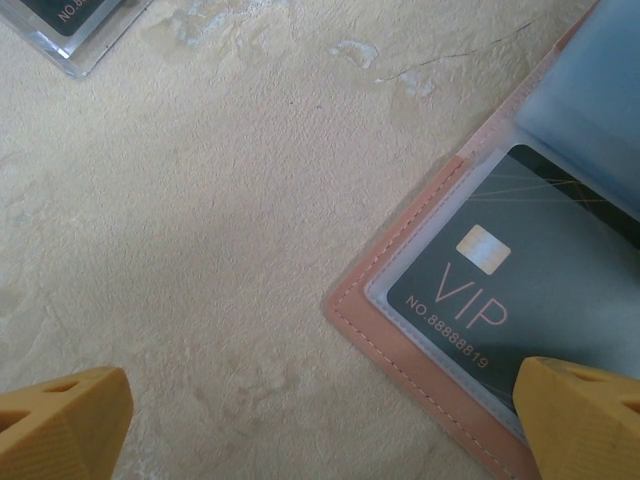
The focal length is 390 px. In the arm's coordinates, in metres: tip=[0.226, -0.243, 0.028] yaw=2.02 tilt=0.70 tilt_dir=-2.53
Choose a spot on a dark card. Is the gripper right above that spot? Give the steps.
Dark card: at (70, 20)
Spot straight below the gripper: (326, 373)
Offset right in the picture: about -0.087 m
Offset up in the picture: about 0.115 m
Picture right, in the arm's axes = (cos(yaw), sin(yaw)) = (cos(2.02), sin(2.02)) = (-0.434, 0.901)
Picture up, in the arm's axes = (-sin(yaw), cos(yaw)) = (-0.901, -0.434)
Move = offset right * picture right + offset up * picture up = -0.087 * (-0.434, 0.901) + 0.115 * (-0.901, -0.434) = (-0.066, -0.128) m
Target = tip + move = (0.226, -0.243) + (-0.066, -0.128) = (0.160, -0.371) m
Length of the move = sqrt((-0.066)^2 + (-0.128)^2) = 0.144 m
Lined up (within 0.02 m)? 0.144 >= 0.02, so no
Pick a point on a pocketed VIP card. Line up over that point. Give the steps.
Pocketed VIP card: at (510, 290)
Spot straight below the gripper: (326, 373)
Offset right in the picture: about 0.048 m
Offset up in the picture: about 0.021 m
Picture right, in the arm's axes = (cos(yaw), sin(yaw)) = (cos(2.02), sin(2.02)) = (-0.434, 0.901)
Picture up, in the arm's axes = (-sin(yaw), cos(yaw)) = (-0.901, -0.434)
Move = offset right * picture right + offset up * picture up = 0.048 * (-0.434, 0.901) + 0.021 * (-0.901, -0.434) = (-0.040, 0.034) m
Target = tip + move = (0.226, -0.243) + (-0.040, 0.034) = (0.186, -0.209) m
Length of the move = sqrt((-0.040)^2 + 0.034^2) = 0.052 m
Lined up before moving (within 0.02 m)? 0.052 >= 0.02, so no
